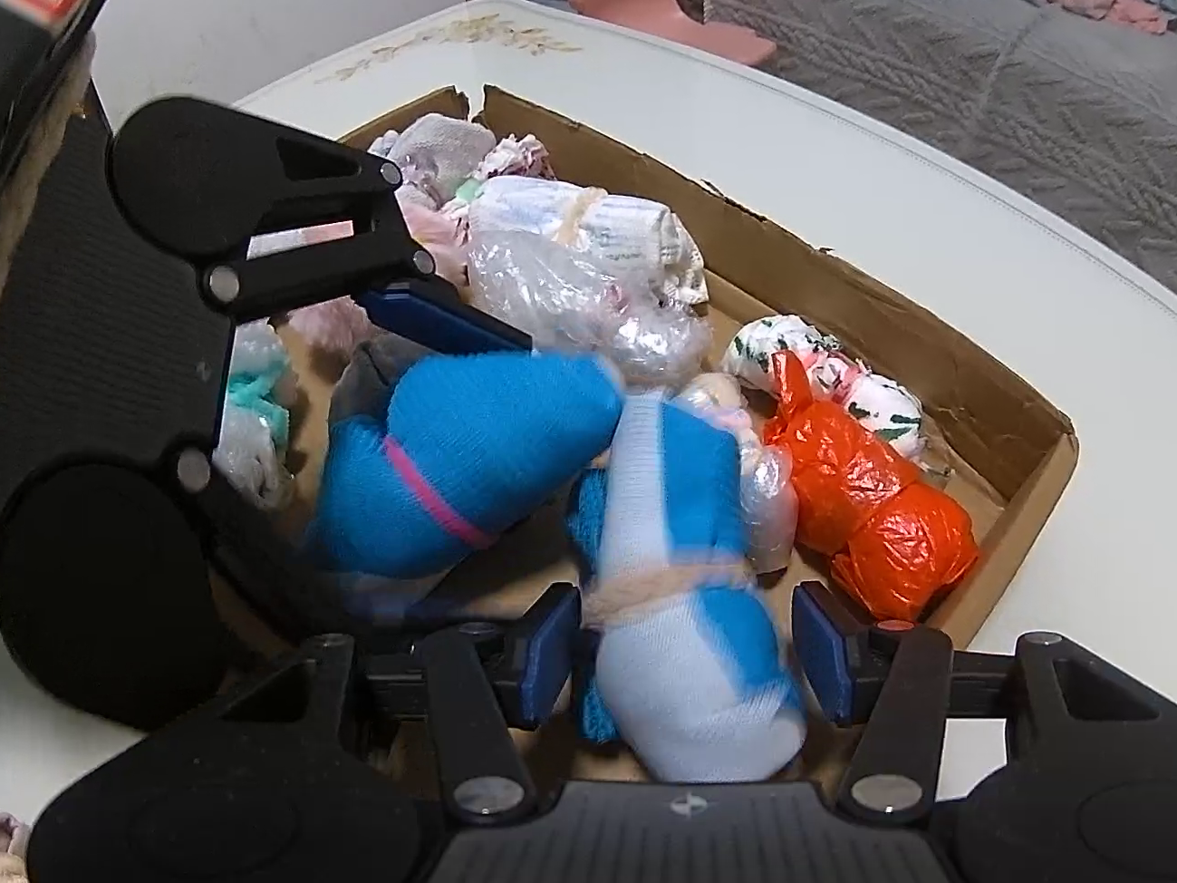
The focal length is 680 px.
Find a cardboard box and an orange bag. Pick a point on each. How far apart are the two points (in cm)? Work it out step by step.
Cardboard box: pixel (1010, 448), depth ~ 18.6 cm
Orange bag: pixel (895, 538), depth ~ 16.1 cm
Difference across the image ~ 5.0 cm
Depth difference = 18.6 - 16.1 = 2.5 cm
Straight-line distance = sqrt(difference across the image**2 + depth difference**2) = sqrt(5.0**2 + 2.5**2) = 5.6 cm
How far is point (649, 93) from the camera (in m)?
0.372
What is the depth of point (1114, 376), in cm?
25.2
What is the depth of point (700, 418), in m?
0.162
